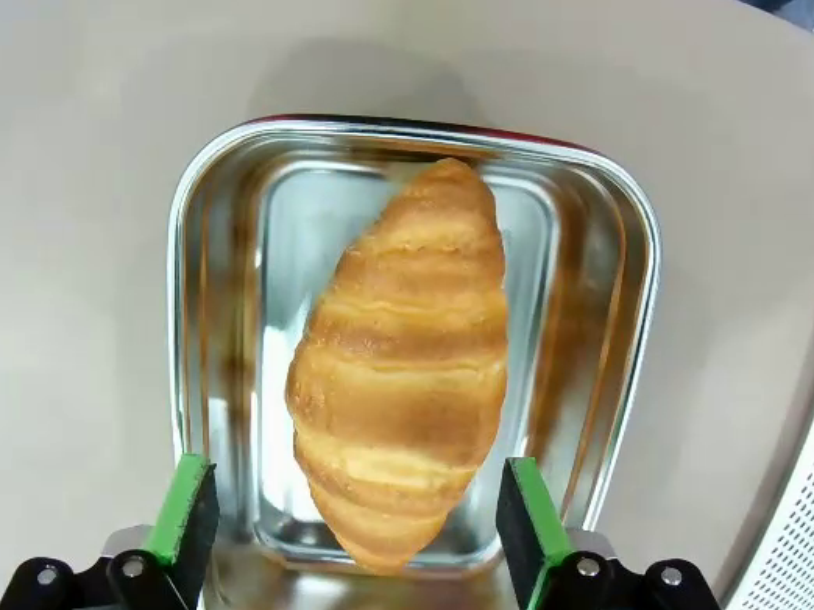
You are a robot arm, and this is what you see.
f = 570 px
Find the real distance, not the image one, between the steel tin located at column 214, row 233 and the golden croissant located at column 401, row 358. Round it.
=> 6 centimetres.
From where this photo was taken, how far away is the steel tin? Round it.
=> 16 centimetres.
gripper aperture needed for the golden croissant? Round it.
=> 6 centimetres.
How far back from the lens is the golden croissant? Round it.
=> 15 centimetres.
